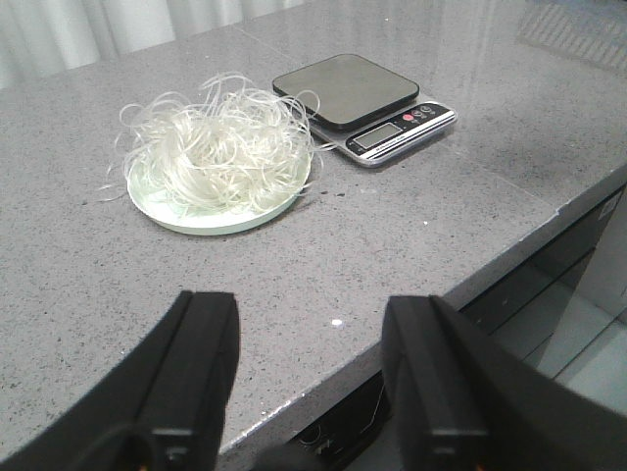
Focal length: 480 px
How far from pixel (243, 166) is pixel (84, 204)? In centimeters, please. 17.9 cm or so.
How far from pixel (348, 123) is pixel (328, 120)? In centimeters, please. 2.2 cm or so.
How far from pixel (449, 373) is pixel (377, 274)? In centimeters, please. 31.3 cm or so.
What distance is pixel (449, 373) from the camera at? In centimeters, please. Approximately 8.8 cm.
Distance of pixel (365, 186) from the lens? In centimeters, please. 48.7 cm, roughly.
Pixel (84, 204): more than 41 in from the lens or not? no
